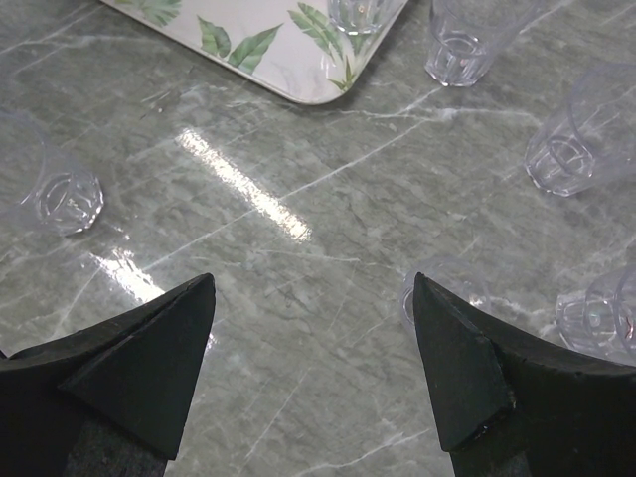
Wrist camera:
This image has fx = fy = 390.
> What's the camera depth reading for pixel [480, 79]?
387 millimeters
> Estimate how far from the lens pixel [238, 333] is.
338 millimeters
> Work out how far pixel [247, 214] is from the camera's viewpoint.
361 millimeters
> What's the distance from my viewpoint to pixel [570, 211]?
355 millimeters
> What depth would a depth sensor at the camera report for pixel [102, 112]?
388 millimeters
